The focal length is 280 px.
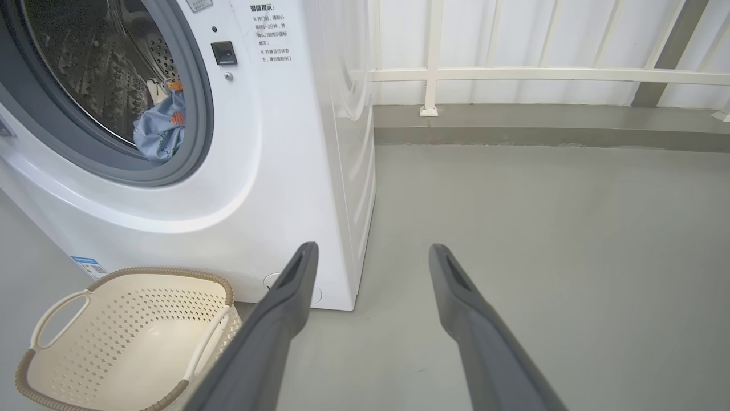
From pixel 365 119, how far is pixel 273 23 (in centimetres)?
33.0

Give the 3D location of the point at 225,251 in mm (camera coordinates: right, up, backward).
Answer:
(-225, -81, -449)

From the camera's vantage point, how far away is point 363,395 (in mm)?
426

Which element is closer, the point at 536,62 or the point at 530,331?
the point at 530,331

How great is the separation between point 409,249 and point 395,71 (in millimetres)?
633

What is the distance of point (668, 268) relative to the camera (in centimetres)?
54.0

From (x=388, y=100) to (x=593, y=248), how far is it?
0.800 meters

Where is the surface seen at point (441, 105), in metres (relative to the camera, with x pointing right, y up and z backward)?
(0.308, 0.379, -1.094)

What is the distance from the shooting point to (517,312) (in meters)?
0.507

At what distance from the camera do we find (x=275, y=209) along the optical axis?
1.254 ft

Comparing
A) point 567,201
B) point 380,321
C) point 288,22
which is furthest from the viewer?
point 567,201

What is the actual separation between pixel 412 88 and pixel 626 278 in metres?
0.838

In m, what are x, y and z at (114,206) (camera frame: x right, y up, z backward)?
(-0.394, -0.007, -0.426)

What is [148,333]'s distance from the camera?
51.7 centimetres

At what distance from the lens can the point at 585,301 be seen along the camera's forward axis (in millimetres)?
511

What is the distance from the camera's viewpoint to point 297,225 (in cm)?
39.7

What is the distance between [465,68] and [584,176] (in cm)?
50.4

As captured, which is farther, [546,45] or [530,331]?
[546,45]

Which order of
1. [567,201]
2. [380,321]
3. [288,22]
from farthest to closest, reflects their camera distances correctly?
[567,201]
[380,321]
[288,22]

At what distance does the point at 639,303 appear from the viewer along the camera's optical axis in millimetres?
493

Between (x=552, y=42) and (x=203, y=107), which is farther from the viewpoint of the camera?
(x=552, y=42)

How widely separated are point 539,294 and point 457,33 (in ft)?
2.706

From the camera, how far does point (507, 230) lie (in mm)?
662
